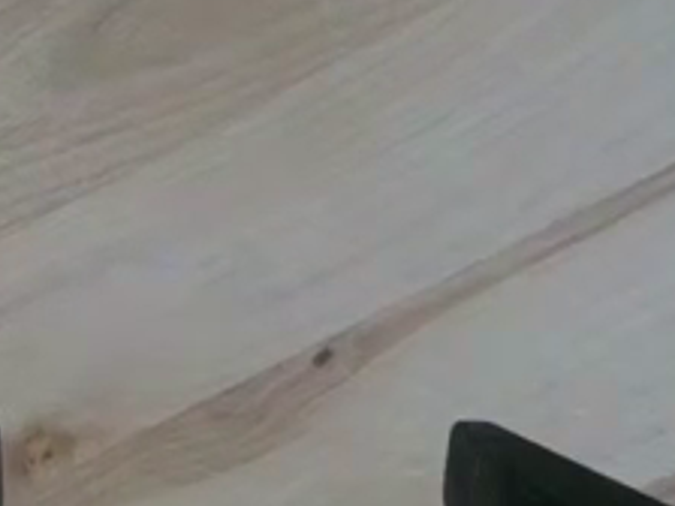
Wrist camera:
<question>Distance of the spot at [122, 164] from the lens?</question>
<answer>18.9 centimetres.</answer>
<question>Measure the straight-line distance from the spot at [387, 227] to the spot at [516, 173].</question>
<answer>2.5 centimetres.</answer>
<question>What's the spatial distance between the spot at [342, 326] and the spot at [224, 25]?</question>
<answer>6.4 centimetres.</answer>
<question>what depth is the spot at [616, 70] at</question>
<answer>19.3 centimetres.</answer>
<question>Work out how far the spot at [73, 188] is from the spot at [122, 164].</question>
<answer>1.1 centimetres.</answer>
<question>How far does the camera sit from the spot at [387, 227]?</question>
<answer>18.7 centimetres.</answer>
